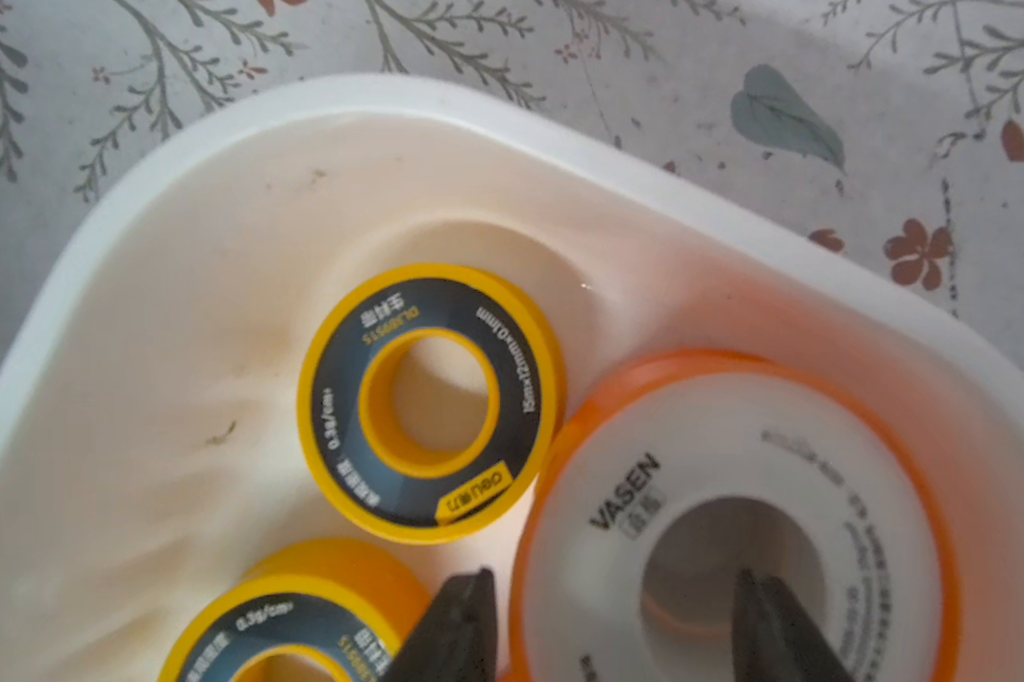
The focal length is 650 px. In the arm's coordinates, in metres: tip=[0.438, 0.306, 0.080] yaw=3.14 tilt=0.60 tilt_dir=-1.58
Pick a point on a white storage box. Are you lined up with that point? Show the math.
White storage box: at (129, 479)
Where the gripper would land if lowered vertically: (613, 600)
Gap right in the image ≈ -0.086 m
Gap up in the image ≈ 0.014 m
Image right, in the arm's axes = (cos(yaw), sin(yaw)) = (cos(3.14), sin(3.14)) = (-1.000, 0.002)
Image up, in the arm's axes = (-sin(yaw), cos(yaw)) = (-0.002, -1.000)
Move = gap right × image right + gap up × image up = -0.086 × (-1.000, 0.002) + 0.014 × (-0.002, -1.000) = (0.086, -0.014) m
Goal = tip + move = (0.438, 0.306) + (0.086, -0.014) = (0.524, 0.292) m
Length of the move = √(0.086² + (-0.014)²) = 0.087 m
Lined up (within 0.02 m)? 0.087 ≥ 0.02, so no
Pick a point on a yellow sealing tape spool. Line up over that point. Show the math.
Yellow sealing tape spool: at (417, 495)
Where the gripper would land if lowered vertically: (613, 600)
Gap right in the image ≈ -0.041 m
Gap up in the image ≈ 0.008 m
Image right, in the arm's axes = (cos(yaw), sin(yaw)) = (cos(3.14), sin(3.14)) = (-1.000, 0.002)
Image up, in the arm's axes = (-sin(yaw), cos(yaw)) = (-0.002, -1.000)
Move = gap right × image right + gap up × image up = -0.041 × (-1.000, 0.002) + 0.008 × (-0.002, -1.000) = (0.041, -0.008) m
Goal = tip + move = (0.438, 0.306) + (0.041, -0.008) = (0.479, 0.298) m
Length of the move = √(0.041² + (-0.008)²) = 0.042 m
Lined up before moving (within 0.02 m)? 0.042 ≥ 0.02, so no
